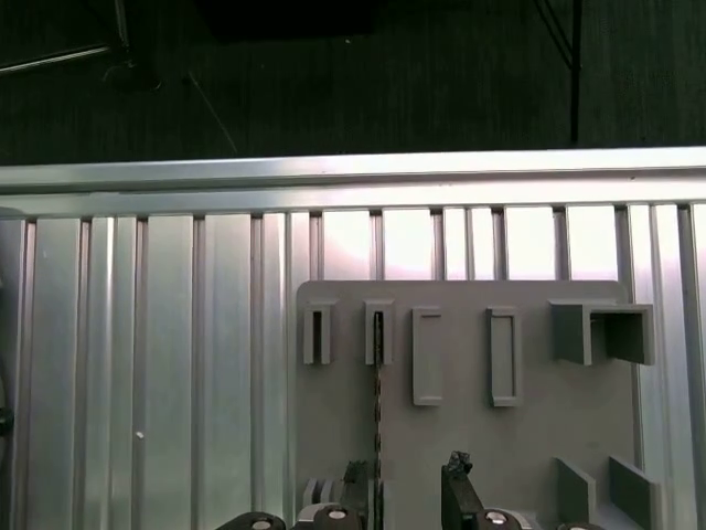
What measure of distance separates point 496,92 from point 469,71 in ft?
0.28

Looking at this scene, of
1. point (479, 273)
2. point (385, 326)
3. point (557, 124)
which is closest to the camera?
point (385, 326)

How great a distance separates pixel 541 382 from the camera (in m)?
0.27

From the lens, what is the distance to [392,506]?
274 millimetres

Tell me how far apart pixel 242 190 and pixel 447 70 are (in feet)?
3.18

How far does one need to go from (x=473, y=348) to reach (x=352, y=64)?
994 mm

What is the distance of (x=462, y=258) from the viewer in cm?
28.1

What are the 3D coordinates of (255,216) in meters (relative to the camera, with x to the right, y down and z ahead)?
(-0.062, -0.035, 0.283)

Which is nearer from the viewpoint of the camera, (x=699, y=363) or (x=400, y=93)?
(x=699, y=363)

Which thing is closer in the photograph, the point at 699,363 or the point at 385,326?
the point at 385,326

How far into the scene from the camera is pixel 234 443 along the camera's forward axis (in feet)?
0.92

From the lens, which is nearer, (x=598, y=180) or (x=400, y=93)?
(x=598, y=180)

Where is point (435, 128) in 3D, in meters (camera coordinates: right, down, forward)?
(0.207, -0.351, 1.079)

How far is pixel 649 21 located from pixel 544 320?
123.8 centimetres

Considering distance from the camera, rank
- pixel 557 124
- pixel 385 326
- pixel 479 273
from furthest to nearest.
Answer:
pixel 557 124 → pixel 479 273 → pixel 385 326

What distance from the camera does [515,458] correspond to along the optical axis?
0.27 m

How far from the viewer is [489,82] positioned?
3.553ft

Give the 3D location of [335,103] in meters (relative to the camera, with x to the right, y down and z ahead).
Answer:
(-0.038, -0.416, 1.083)

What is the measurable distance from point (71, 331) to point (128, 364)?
0.142 ft

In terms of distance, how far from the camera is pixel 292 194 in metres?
0.28

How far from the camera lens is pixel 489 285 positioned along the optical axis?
0.27 m

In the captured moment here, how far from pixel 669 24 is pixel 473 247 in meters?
1.25

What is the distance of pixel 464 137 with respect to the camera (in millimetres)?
1078
